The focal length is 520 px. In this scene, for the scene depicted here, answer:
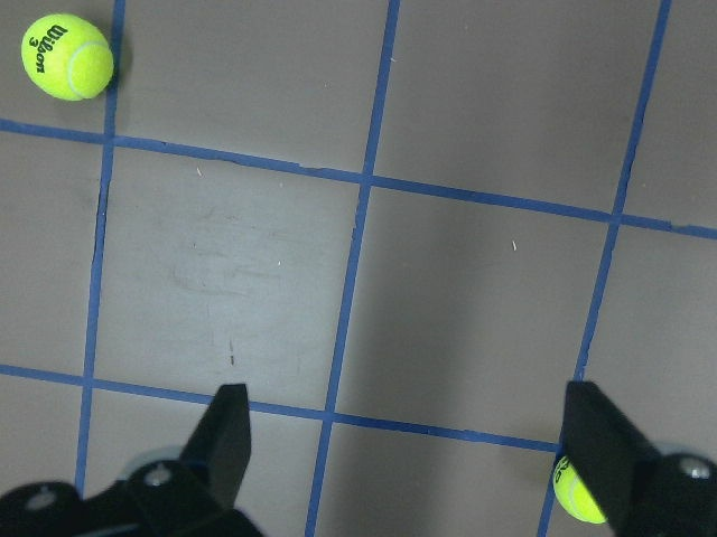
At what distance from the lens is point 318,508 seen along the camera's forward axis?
0.539 m

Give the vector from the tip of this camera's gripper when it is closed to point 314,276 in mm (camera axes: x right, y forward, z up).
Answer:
(-63, 343, 29)

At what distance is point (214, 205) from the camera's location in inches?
19.29

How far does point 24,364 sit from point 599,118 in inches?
23.53

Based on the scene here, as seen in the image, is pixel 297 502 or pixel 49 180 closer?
pixel 49 180

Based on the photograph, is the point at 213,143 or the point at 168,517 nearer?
the point at 168,517

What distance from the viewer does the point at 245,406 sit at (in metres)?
0.141

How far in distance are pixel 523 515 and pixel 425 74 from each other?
1.484ft

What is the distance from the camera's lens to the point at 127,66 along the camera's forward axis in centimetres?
46.9

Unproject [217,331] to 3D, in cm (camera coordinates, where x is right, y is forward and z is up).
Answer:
(-14.5, 50.8, -6.3)

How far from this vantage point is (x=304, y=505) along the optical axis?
0.538 m

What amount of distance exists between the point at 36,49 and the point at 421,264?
1.193 feet

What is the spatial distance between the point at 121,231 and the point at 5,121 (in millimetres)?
141

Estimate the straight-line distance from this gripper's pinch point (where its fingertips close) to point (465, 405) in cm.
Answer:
38.8

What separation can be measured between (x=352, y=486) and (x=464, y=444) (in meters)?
0.122

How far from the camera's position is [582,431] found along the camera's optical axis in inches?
5.20

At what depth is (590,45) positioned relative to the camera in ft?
1.552

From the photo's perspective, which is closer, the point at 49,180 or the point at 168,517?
the point at 168,517

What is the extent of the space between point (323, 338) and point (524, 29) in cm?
34.1

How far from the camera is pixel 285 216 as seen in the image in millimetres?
492

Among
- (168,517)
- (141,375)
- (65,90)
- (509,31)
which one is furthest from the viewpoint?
(141,375)

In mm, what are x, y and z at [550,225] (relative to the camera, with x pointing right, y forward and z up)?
(174, 498, 39)

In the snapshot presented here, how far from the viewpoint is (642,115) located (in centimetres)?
48.3

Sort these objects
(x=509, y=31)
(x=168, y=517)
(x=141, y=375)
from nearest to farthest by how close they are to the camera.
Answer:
(x=168, y=517)
(x=509, y=31)
(x=141, y=375)

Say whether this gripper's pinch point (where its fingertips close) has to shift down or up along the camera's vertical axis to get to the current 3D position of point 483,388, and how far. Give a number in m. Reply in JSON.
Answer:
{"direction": "down", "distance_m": 0.083}

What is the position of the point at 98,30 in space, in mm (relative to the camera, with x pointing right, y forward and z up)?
(-224, 434, 196)

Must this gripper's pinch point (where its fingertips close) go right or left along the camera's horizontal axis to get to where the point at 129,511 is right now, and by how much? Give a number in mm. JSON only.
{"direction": "left", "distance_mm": 53}
